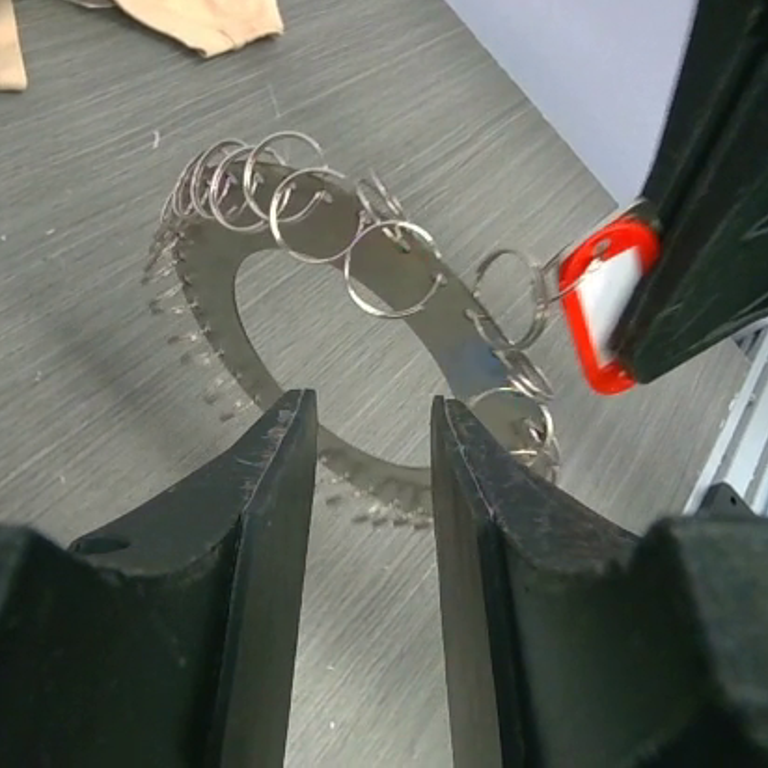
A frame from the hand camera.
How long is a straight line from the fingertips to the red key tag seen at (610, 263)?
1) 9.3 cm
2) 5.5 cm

2

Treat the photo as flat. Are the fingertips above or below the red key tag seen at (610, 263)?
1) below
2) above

1

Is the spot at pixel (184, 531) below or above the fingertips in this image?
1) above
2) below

2

